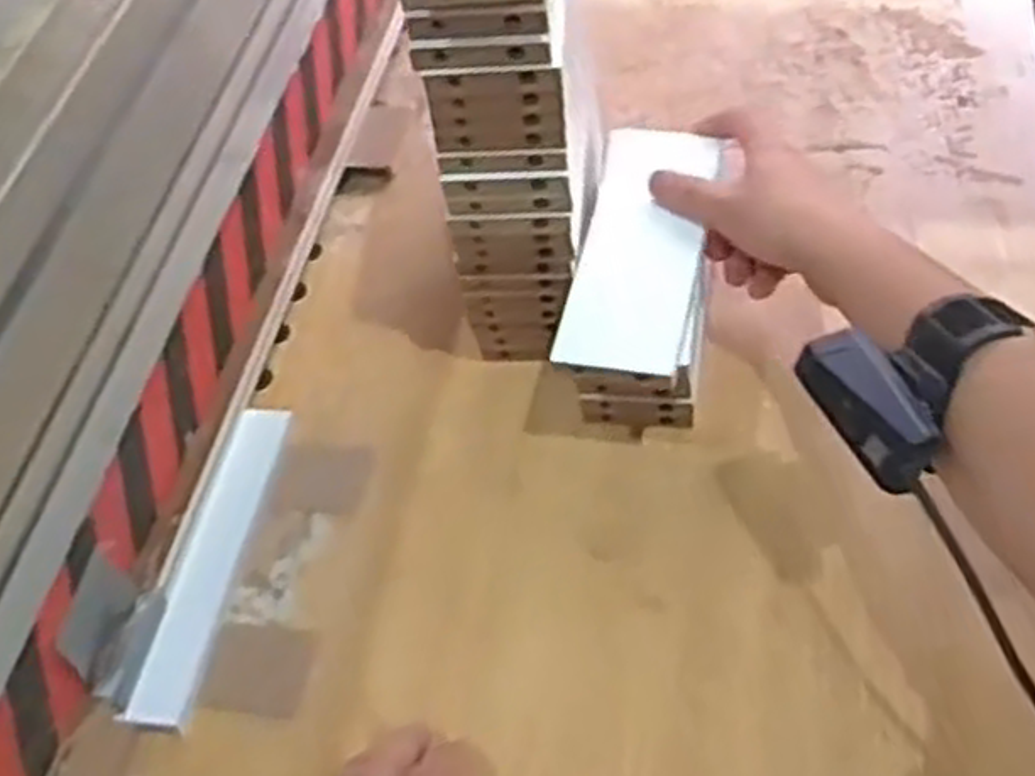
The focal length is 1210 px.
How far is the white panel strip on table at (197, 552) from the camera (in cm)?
59.2
